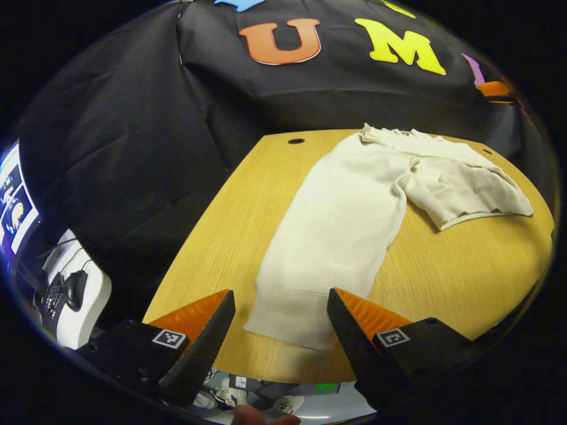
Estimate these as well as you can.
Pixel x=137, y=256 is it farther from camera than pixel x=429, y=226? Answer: yep
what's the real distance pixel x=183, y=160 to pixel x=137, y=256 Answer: about 473mm
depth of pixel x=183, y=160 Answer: about 637mm
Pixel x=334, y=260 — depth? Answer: about 177mm
